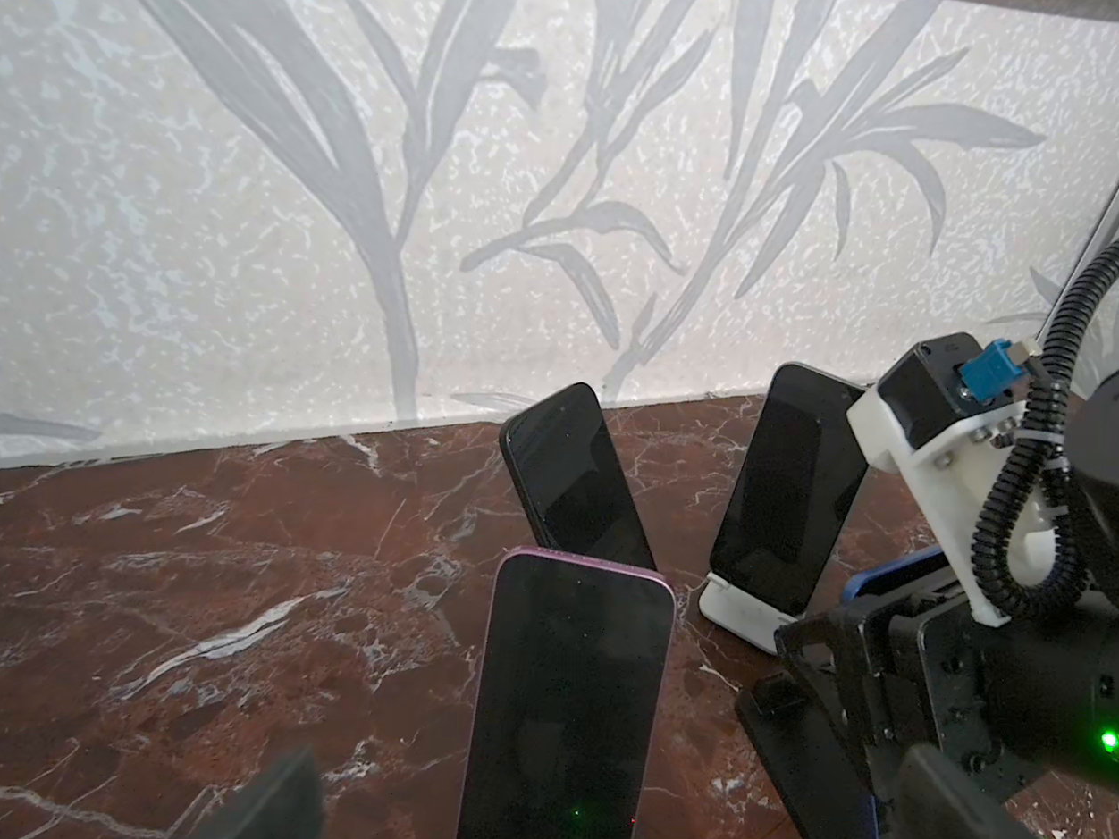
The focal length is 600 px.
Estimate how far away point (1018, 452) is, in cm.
19.3
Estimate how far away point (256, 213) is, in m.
0.448
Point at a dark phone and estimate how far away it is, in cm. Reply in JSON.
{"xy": [802, 474], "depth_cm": 37.5}
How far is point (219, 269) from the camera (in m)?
0.461
